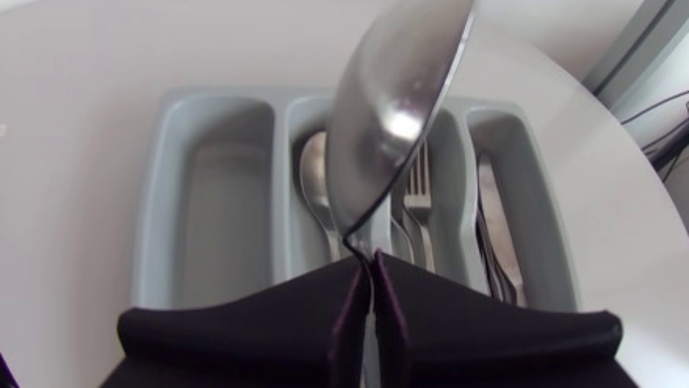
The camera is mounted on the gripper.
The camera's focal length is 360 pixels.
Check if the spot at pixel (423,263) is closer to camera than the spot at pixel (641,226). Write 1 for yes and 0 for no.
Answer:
1
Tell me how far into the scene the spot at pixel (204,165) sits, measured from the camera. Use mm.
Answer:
265 mm
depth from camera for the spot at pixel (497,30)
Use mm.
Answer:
427 mm
